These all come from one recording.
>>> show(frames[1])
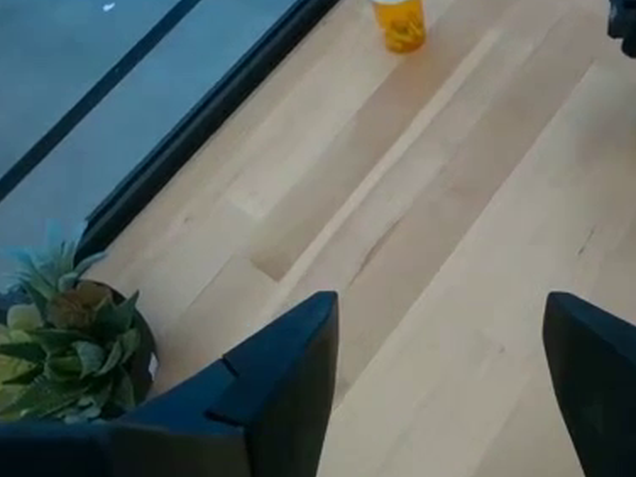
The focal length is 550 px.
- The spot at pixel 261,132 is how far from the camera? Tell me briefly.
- Maybe 49.0 cm.
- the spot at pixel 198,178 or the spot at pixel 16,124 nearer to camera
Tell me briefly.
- The spot at pixel 198,178.
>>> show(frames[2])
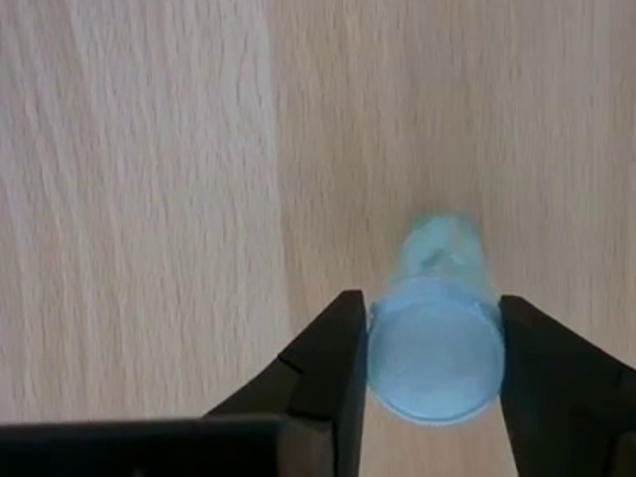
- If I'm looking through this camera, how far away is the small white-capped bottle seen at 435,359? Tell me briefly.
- Somewhere near 9.4 cm.
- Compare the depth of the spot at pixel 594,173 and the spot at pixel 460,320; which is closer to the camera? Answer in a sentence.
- That would be the spot at pixel 460,320.
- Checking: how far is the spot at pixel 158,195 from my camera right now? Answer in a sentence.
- The camera is 16.4 cm from the spot at pixel 158,195.
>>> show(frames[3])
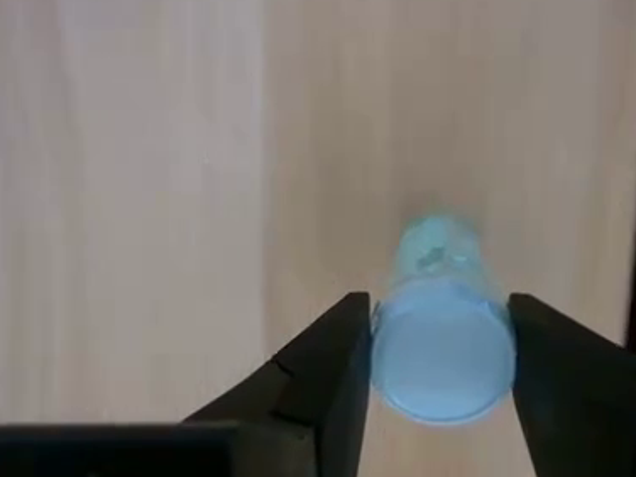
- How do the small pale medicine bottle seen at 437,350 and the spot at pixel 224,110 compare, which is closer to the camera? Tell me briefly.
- The small pale medicine bottle seen at 437,350.
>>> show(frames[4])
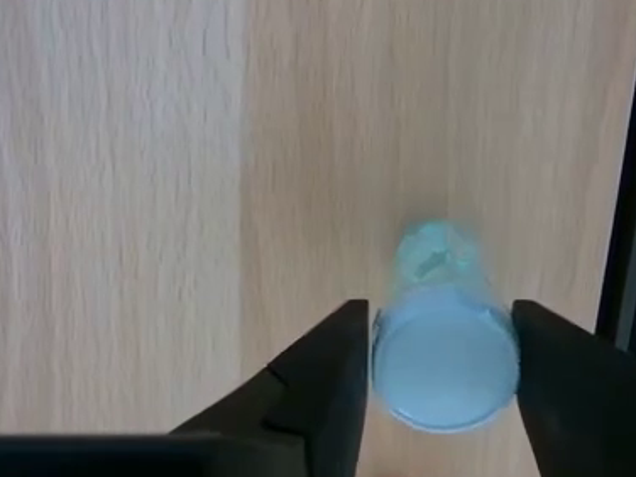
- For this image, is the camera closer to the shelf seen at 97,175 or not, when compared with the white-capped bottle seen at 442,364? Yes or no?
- No
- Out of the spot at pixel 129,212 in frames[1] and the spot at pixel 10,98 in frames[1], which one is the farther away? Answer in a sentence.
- The spot at pixel 10,98 in frames[1] is the farther one.
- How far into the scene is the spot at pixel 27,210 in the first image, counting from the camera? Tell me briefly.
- Roughly 176.8 cm.
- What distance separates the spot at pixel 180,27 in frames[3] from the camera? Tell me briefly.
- Roughly 15.4 cm from the viewpoint.
